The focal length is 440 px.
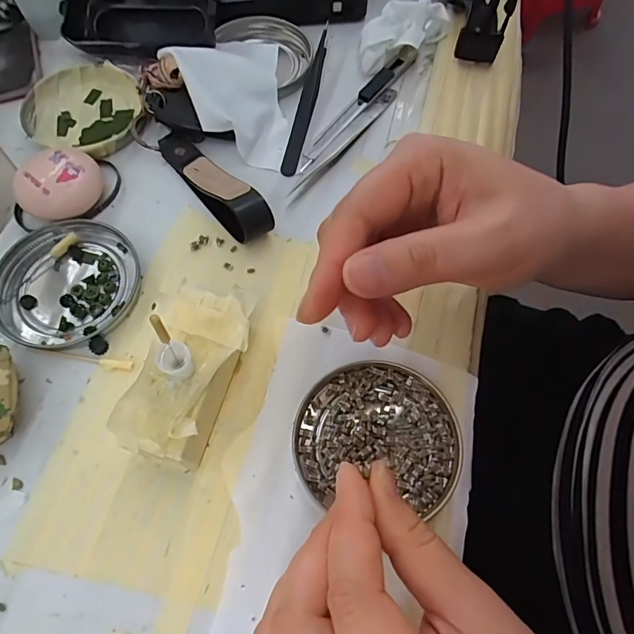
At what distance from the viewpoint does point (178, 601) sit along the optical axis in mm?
194

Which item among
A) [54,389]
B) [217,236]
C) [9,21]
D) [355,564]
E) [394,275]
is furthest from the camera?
[9,21]

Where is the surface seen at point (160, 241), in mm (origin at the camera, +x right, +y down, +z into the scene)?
(-95, -46, 269)

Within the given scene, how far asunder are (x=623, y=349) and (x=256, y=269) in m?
0.292

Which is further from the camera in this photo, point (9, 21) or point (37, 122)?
point (9, 21)

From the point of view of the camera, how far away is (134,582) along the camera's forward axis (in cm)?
19.7

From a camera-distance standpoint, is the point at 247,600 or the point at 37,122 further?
the point at 37,122

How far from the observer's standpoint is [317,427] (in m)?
0.226

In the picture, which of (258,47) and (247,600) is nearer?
(247,600)

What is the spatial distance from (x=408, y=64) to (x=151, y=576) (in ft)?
1.191

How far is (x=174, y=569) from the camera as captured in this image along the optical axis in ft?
0.652

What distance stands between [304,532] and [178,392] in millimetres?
87

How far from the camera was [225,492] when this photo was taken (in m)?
0.212

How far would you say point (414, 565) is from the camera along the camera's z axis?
0.485 feet

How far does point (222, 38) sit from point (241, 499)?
33.2cm

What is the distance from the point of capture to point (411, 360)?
0.239 meters

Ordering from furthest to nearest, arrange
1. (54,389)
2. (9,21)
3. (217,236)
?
(9,21) → (217,236) → (54,389)

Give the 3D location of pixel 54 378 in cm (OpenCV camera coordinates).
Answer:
(-13.9, 3.3, 23.4)

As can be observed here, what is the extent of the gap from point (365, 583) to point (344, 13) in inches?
15.00

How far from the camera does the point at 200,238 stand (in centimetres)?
26.6

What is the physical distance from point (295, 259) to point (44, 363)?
0.147 meters

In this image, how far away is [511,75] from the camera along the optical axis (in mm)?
319

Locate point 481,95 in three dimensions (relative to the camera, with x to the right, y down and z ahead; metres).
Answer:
(0.116, -0.157, 0.313)
